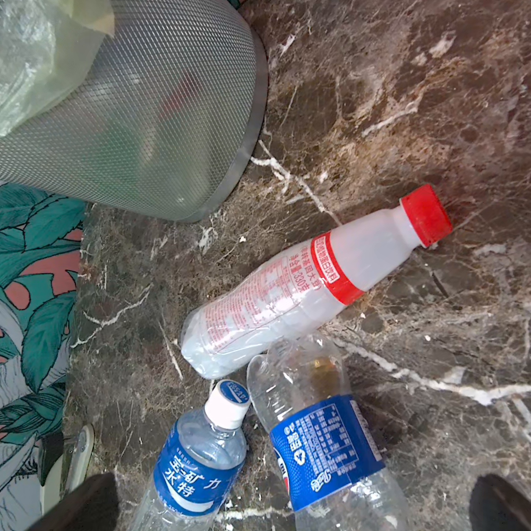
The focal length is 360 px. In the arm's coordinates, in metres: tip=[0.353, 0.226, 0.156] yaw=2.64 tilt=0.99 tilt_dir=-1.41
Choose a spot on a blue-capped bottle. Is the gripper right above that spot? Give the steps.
Blue-capped bottle: at (201, 456)
Spot straight below the gripper: (464, 438)
Gap right in the picture ≈ -0.168 m
Gap up in the picture ≈ -0.019 m
Picture right, in the arm's axes = (cos(yaw), sin(yaw)) = (cos(2.64), sin(2.64)) = (-0.877, 0.481)
Picture up, in the arm's axes = (-sin(yaw), cos(yaw)) = (-0.481, -0.877)
Move = gap right · picture right + gap up · picture up = -0.168 · (-0.877, 0.481) + (-0.019) · (-0.481, -0.877) = (0.156, -0.064) m
Target = tip + move = (0.353, 0.226) + (0.156, -0.064) = (0.509, 0.162) m
Distance to move = √(0.156² + (-0.064)²) = 0.169 m
Lined up (within 0.02 m)? 0.169 ≥ 0.02, so no
